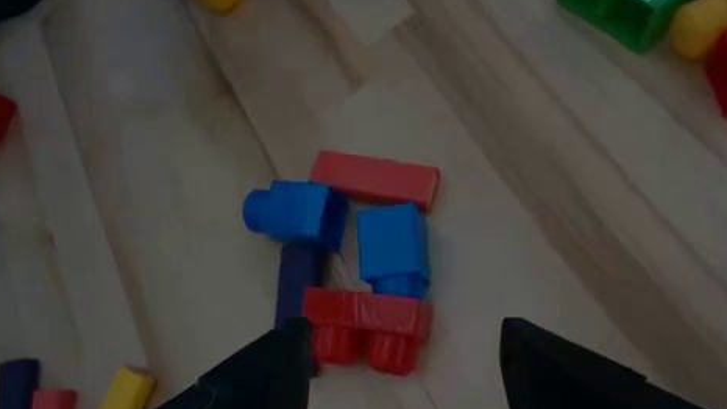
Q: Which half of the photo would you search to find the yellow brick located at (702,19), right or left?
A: Right
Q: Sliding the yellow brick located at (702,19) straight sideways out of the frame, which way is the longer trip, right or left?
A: Left
